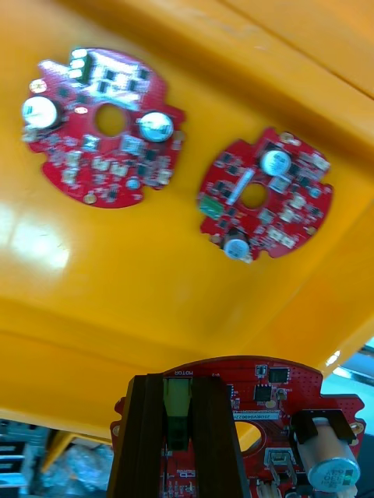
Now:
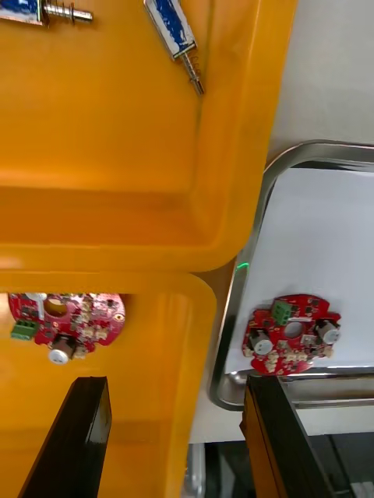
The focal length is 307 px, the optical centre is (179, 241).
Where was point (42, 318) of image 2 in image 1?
[230, 203]
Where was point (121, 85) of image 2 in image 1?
out of view
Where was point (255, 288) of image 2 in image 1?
out of view
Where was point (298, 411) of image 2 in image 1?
hidden
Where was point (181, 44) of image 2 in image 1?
out of view
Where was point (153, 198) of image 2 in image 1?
out of view
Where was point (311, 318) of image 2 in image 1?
out of view
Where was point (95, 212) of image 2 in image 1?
out of view
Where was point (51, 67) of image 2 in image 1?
out of view
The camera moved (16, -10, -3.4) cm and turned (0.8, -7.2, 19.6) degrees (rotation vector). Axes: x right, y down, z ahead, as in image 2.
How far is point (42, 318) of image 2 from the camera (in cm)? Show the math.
Match in image 1: (230, 203)
Lens distortion: small
Without the rotation = (230, 203) rotated by (-0.8, 7.2, -19.6) degrees = (254, 184)
Disparity in x = 254 - 42 = 212 px
Pixels from centre = 254 - 179 = 75 px
Depth = (focal length * move right - pixels from centre * move ahead) / disparity = (307 * 16 - 75 * (-3.4)) / 212 = (4912 - (-255)) / 212 = 5167 / 212 = 24.4 cm
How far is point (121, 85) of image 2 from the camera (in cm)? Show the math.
Match in image 1: out of view, so can't triangulate
Depth ≈ 17.5 cm
